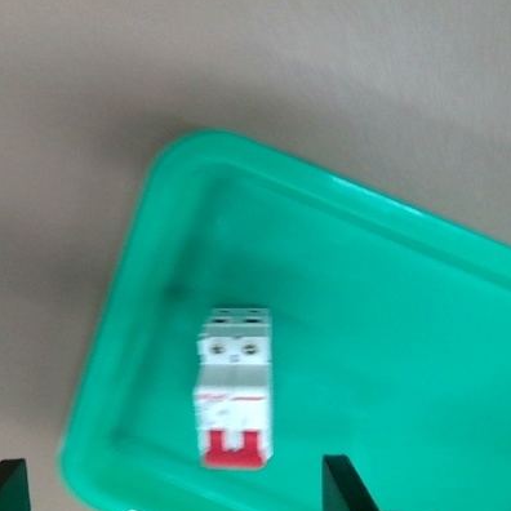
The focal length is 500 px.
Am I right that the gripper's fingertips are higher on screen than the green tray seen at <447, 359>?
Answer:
no
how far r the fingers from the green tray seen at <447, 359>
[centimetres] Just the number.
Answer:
20.0
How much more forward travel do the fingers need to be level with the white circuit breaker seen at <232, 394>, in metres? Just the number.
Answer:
0.082
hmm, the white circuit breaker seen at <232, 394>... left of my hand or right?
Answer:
right
